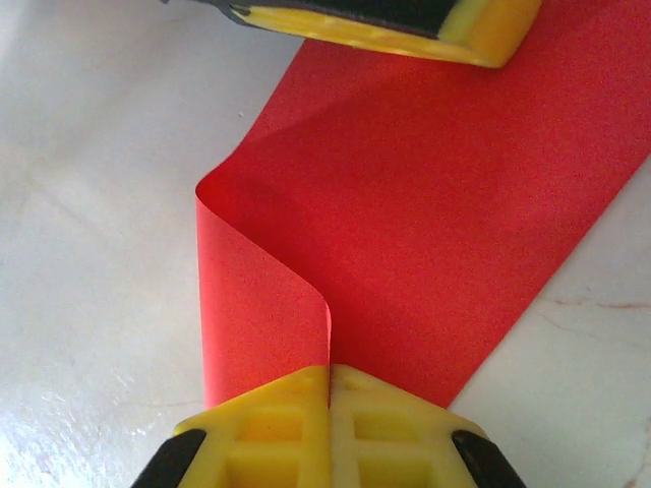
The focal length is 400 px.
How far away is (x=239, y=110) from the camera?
13.9 cm

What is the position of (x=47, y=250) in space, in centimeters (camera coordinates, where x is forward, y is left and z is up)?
(18.6, 13.0, -0.3)

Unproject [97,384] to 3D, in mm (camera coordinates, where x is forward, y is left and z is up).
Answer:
(156, 89, -55)

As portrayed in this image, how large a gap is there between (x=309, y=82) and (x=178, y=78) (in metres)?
0.063

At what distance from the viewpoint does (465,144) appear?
10.0cm

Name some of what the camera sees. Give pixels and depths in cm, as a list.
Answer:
- paper [458,194]: 9.9 cm

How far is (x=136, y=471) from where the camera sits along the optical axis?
0.140 meters

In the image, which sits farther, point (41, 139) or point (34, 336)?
point (41, 139)

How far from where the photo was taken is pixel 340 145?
117 millimetres

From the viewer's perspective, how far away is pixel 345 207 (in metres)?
0.112

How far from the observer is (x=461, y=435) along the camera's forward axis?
0.205 feet

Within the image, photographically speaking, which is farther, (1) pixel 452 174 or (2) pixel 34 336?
(2) pixel 34 336

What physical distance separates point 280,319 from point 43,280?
137 mm

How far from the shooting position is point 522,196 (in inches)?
3.62

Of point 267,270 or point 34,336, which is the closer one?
point 267,270

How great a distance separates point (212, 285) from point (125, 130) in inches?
3.46

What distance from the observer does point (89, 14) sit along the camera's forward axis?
19.7 cm

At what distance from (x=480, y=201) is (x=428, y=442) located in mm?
58
